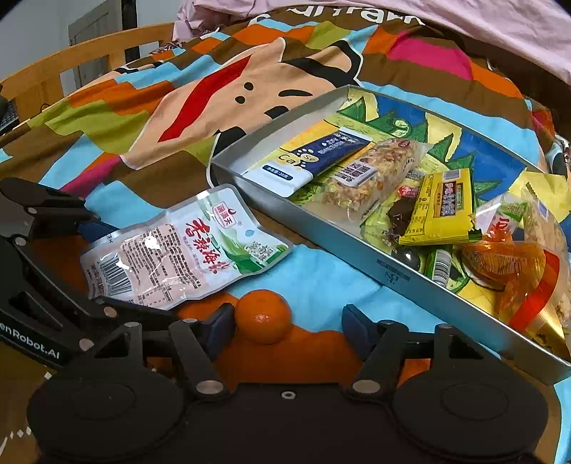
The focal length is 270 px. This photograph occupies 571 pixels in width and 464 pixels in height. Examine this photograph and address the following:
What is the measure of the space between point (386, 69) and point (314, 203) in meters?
0.312

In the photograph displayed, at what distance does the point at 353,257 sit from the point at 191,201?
12.3cm

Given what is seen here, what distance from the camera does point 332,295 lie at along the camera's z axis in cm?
17.6

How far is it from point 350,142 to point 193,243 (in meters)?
0.200

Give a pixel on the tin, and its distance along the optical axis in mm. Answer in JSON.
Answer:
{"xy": [403, 275], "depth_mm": 150}

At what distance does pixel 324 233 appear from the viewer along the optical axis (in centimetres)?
18.3

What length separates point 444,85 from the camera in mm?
305

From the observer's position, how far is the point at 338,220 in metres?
0.181

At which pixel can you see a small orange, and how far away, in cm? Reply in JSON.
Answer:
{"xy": [262, 316], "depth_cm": 14.5}

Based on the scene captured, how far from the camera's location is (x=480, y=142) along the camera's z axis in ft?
0.829

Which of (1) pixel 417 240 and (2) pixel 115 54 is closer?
(1) pixel 417 240

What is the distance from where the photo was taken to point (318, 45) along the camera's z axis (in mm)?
350

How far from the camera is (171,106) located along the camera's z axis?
30.8cm

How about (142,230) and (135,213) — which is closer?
(142,230)

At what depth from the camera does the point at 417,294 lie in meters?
0.152

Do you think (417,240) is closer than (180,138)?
Yes

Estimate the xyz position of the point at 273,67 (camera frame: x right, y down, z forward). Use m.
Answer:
(-0.023, -0.268, 0.334)

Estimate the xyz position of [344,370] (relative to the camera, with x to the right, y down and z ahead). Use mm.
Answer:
(30, 68, 134)

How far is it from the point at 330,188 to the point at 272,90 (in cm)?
23.0
